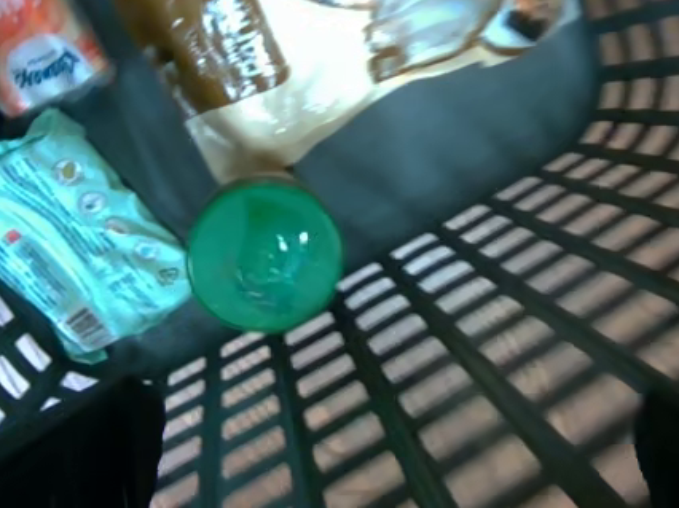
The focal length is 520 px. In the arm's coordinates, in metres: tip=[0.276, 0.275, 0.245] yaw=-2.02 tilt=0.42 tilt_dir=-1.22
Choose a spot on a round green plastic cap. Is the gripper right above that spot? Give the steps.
Round green plastic cap: at (263, 254)
Going straight down, the gripper lands at: (302, 253)
Error right in the image ≈ -0.016 m
Error up in the image ≈ 0.000 m
Image right, in the arm's axes = (cos(yaw), sin(yaw)) = (cos(-2.02), sin(-2.02)) = (-0.434, -0.901)
Image up, in the arm's axes = (-sin(yaw), cos(yaw)) = (0.901, -0.434)
Move = error right × image right + error up × image up = -0.016 × (-0.434, -0.901) + 0.000 × (0.901, -0.434) = (0.007, 0.014) m
Goal = tip + move = (0.276, 0.275) + (0.007, 0.014) = (0.283, 0.289) m
Length of the move = √(0.007² + 0.014²) = 0.016 m
Lined up (within 0.02 m)? 0.016 < 0.02, so yes
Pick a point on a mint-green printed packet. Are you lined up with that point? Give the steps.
Mint-green printed packet: at (53, 230)
Going straight down, the gripper lands at: (302, 253)
Error right in the image ≈ -0.113 m
Error up in the image ≈ 0.003 m
Image right, in the arm's axes = (cos(yaw), sin(yaw)) = (cos(-2.02), sin(-2.02)) = (-0.434, -0.901)
Image up, in the arm's axes = (-sin(yaw), cos(yaw)) = (0.901, -0.434)
Move = error right × image right + error up × image up = -0.113 × (-0.434, -0.901) + 0.003 × (0.901, -0.434) = (0.052, 0.101) m
Goal = tip + move = (0.276, 0.275) + (0.052, 0.101) = (0.328, 0.376) m
Length of the move = √(0.052² + 0.101²) = 0.114 m
Lined up (within 0.02 m)? 0.114 ≥ 0.02, so no
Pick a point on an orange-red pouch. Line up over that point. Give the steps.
Orange-red pouch: at (23, 7)
Going straight down, the gripper lands at: (302, 253)
Error right in the image ≈ -0.114 m
Error up in the image ≈ 0.105 m
Image right, in the arm's axes = (cos(yaw), sin(yaw)) = (cos(-2.02), sin(-2.02)) = (-0.434, -0.901)
Image up, in the arm's axes = (-sin(yaw), cos(yaw)) = (0.901, -0.434)
Move = error right × image right + error up × image up = -0.114 × (-0.434, -0.901) + 0.105 × (0.901, -0.434) = (0.144, 0.057) m
Goal = tip + move = (0.276, 0.275) + (0.144, 0.057) = (0.420, 0.332) m
Length of the move = √(0.144² + 0.057²) = 0.155 m
Lined up before moving (within 0.02 m)? 0.155 ≥ 0.02, so no
